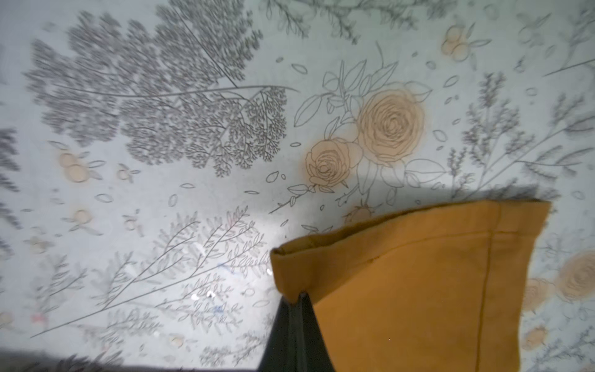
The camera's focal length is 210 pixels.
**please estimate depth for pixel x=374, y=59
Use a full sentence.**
The range from the camera to pixel x=374, y=59 is 11.3 cm.

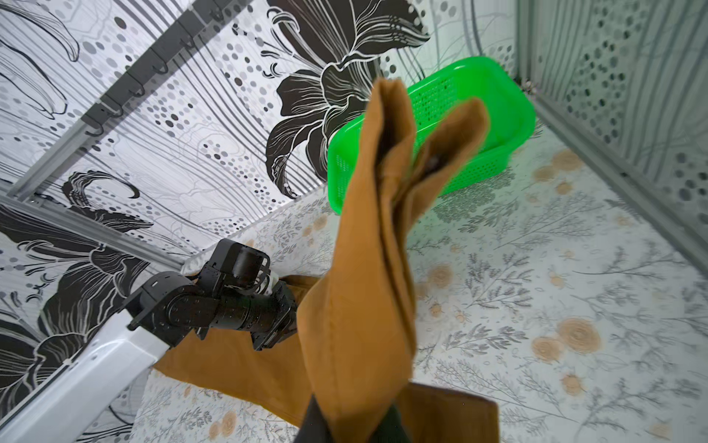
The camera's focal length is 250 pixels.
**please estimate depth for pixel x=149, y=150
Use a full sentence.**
The range from the camera to pixel x=149, y=150 is 61.0 cm.

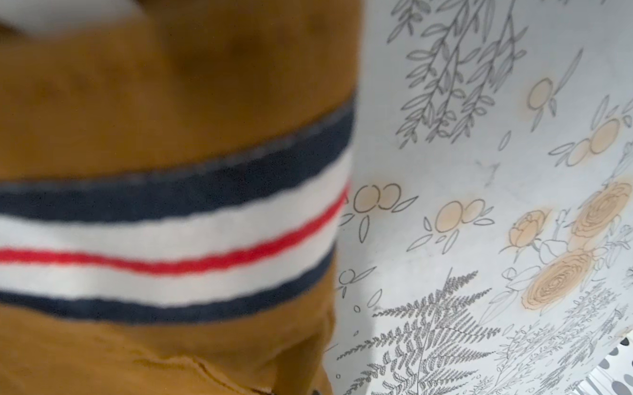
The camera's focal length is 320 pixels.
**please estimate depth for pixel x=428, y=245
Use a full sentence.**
The range from the camera to pixel x=428, y=245 is 12.6 cm.

